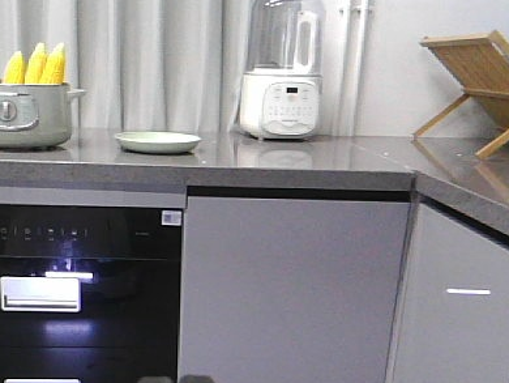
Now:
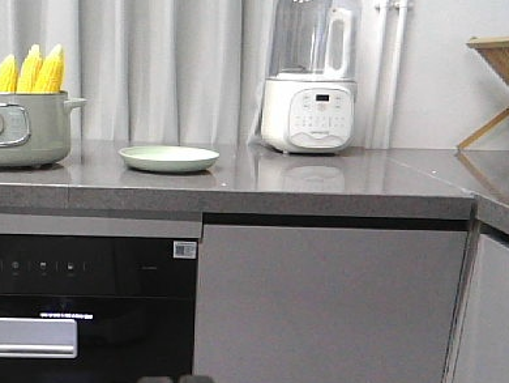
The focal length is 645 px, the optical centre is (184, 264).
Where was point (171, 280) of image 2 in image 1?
[160, 244]
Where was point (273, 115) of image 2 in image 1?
[249, 106]
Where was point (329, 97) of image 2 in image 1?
[298, 89]
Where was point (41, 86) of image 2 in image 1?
[46, 79]
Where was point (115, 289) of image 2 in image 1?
[112, 252]
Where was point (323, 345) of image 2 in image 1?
[289, 300]
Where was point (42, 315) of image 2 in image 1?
[50, 274]
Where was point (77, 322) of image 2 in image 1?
[80, 280]
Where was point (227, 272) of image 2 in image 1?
[208, 237]
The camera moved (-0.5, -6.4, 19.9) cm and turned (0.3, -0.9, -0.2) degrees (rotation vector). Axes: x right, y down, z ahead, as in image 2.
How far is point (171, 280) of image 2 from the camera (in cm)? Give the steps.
Same point in image 1: (160, 244)
Lens distortion: small
Corrected for the turn = (160, 244) rotated by (-0.3, 0.9, 0.2) degrees = (170, 247)
Parallax in y = 247 - 280 = -33 px
Pixels from centre = 247 - 264 = -17 px
Depth = (focal length * move down - pixels from centre * move ahead) / parallax = (645 * (-6.4) - (-17) * 19.9) / (-33) = (-4128 - (-338.3)) / (-33) = -3789.7 / (-33) = 114.8 cm
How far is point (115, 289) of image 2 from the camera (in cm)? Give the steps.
Same point in image 1: (112, 252)
Lens distortion: small
Corrected for the turn = (112, 252) rotated by (-0.3, 0.9, 0.2) degrees = (122, 255)
Parallax in y = 255 - 289 = -34 px
Pixels from centre = 255 - 264 = -9 px
Depth = (focal length * move down - pixels from centre * move ahead) / parallax = (645 * (-6.4) - (-9) * 19.9) / (-34) = (-4128 - (-179.1)) / (-34) = -3948.9 / (-34) = 116.1 cm
